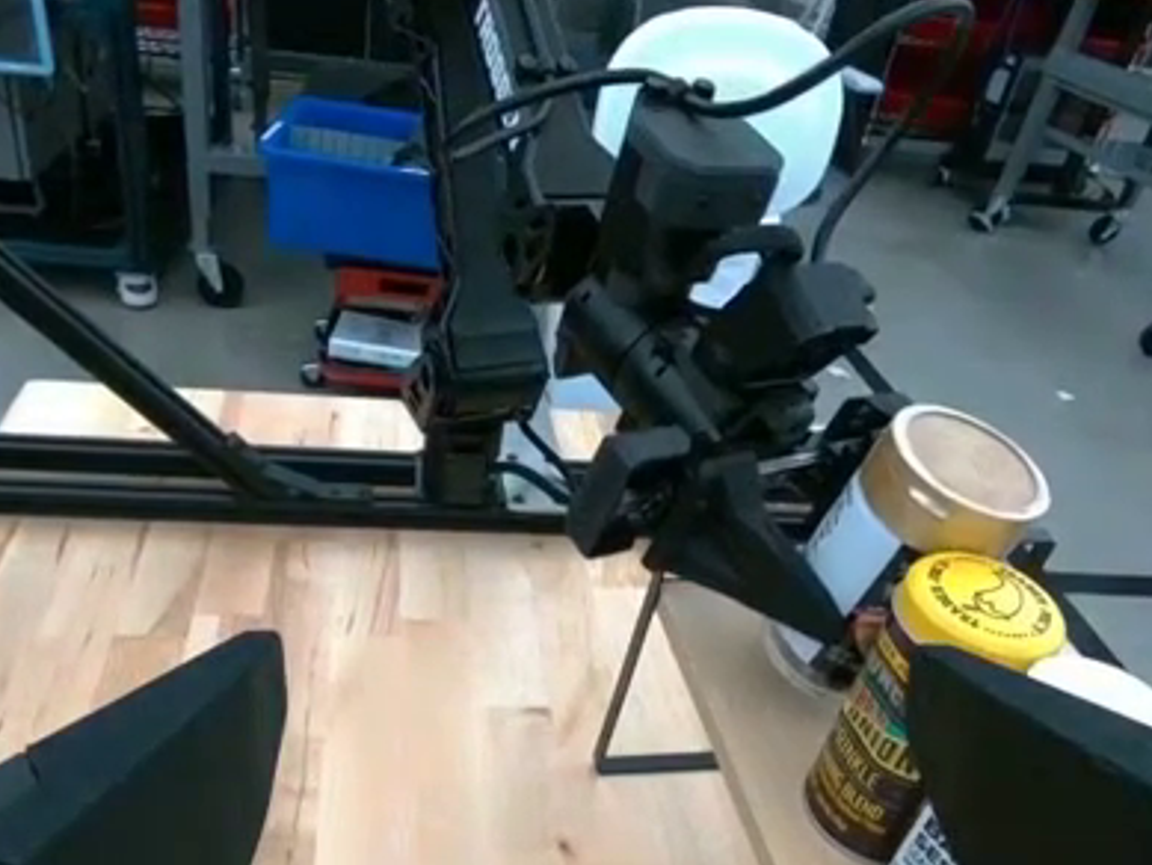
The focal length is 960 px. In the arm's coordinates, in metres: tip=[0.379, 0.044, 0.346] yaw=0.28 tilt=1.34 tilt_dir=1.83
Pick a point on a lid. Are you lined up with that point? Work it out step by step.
Lid: pixel (969, 602)
Spot straight below the gripper: below the image
Error right in the image ≈ 0.139 m
Error up in the image ≈ 0.151 m
Image right, in the arm's axes = (cos(yaw), sin(yaw)) = (cos(0.28), sin(0.28)) = (0.961, 0.276)
Image up, in the arm's axes = (-sin(yaw), cos(yaw)) = (-0.276, 0.961)
Move = error right × image right + error up × image up = 0.139 × (0.961, 0.276) + 0.151 × (-0.276, 0.961) = (0.092, 0.183) m
New position = tip + move = (0.379, 0.044) + (0.092, 0.183) = (0.471, 0.227) m
Distance to move = √(0.092² + 0.183²) = 0.205 m
Lined up (within 0.02 m)? 0.205 ≥ 0.02, so no
